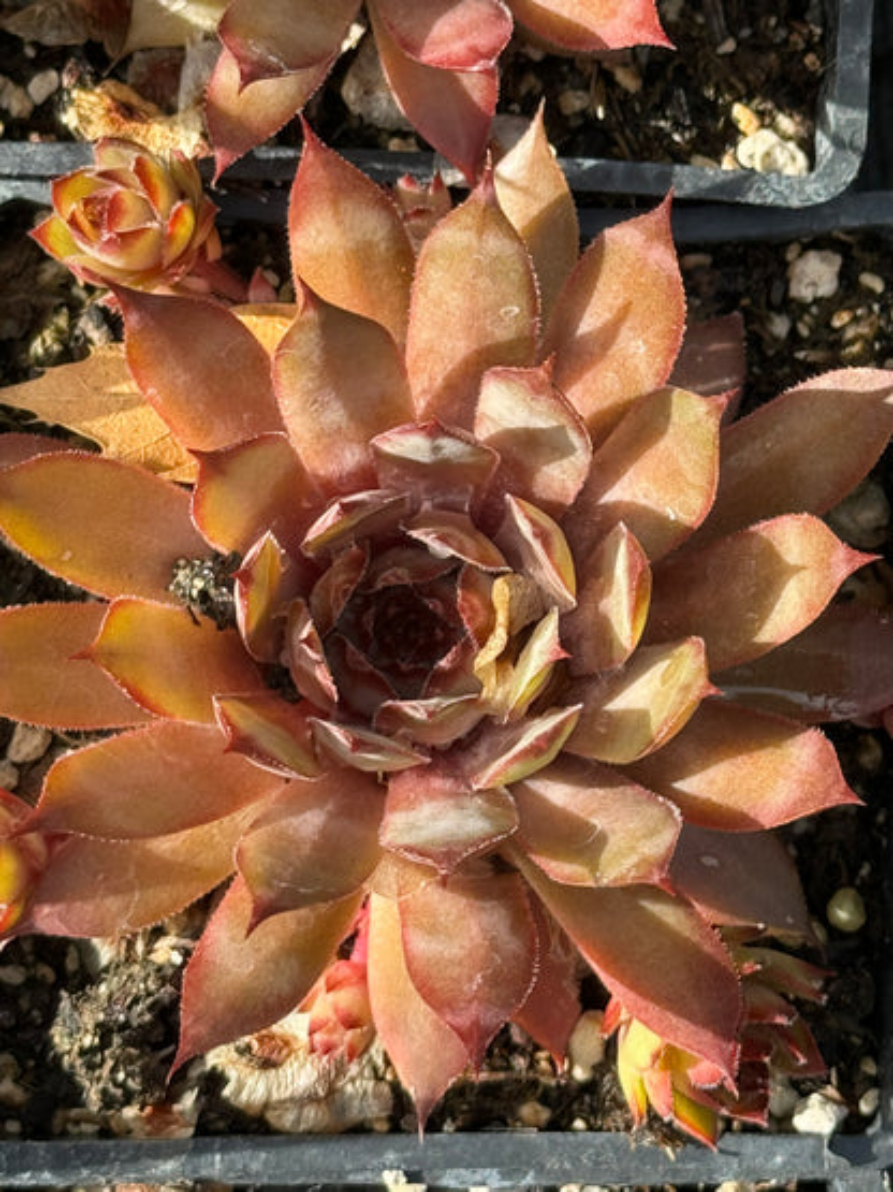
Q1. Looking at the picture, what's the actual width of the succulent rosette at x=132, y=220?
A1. 0.7 inches

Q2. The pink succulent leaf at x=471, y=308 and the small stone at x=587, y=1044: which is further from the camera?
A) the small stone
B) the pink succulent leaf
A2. A

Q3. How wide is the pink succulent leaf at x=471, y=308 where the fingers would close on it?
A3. 0.4 inches

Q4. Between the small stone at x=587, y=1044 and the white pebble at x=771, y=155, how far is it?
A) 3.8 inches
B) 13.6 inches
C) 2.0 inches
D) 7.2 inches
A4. A

